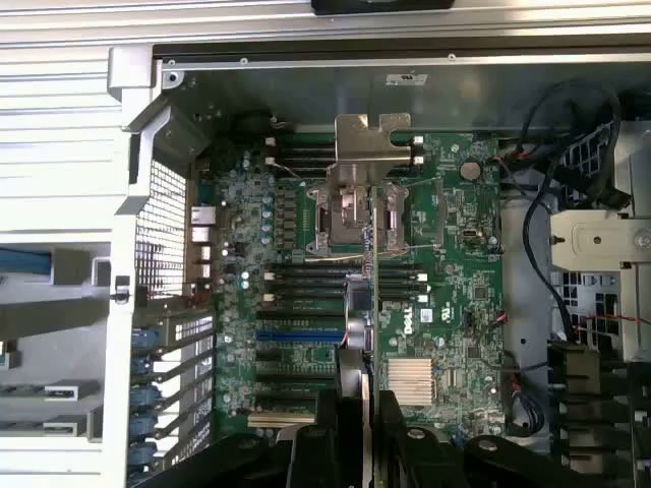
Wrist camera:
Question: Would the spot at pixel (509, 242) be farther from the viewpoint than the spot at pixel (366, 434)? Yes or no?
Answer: yes

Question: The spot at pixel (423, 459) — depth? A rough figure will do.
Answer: 9 cm

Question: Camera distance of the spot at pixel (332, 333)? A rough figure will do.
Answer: 40 cm

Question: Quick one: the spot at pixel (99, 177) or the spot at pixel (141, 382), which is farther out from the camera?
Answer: the spot at pixel (99, 177)

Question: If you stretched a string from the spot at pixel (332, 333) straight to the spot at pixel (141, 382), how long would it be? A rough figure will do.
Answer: 18 cm

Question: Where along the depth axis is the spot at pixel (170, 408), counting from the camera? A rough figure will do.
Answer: 31 cm

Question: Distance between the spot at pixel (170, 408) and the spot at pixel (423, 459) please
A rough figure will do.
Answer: 28 cm

